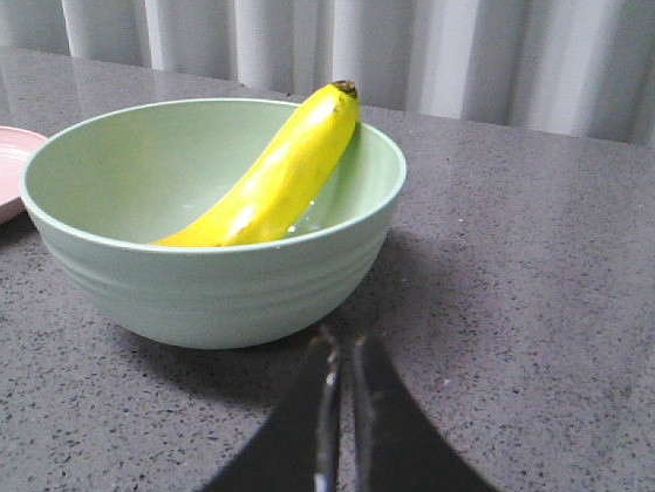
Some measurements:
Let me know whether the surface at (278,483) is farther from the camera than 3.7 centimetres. yes
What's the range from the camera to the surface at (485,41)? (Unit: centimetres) The surface at (485,41) sits about 62.0 centimetres away.
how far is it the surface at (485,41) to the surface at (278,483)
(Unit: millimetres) Looks like 632 millimetres.
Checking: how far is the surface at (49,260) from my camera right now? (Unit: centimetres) That's 38.5 centimetres.
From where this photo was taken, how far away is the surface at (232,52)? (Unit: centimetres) 77.6 centimetres.
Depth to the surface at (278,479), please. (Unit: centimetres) It's about 7.0 centimetres away.
